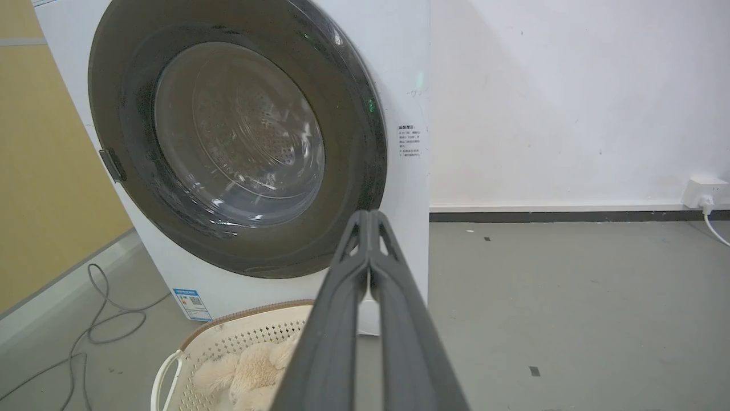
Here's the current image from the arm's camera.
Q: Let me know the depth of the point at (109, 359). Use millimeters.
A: approx. 675 mm
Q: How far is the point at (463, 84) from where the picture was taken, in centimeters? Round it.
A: approx. 80 cm
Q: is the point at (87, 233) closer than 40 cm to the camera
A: no
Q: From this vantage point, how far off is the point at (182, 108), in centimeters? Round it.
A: approx. 47 cm
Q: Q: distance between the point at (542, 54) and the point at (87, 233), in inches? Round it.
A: approx. 61 in
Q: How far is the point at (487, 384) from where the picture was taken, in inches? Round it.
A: approx. 21 in
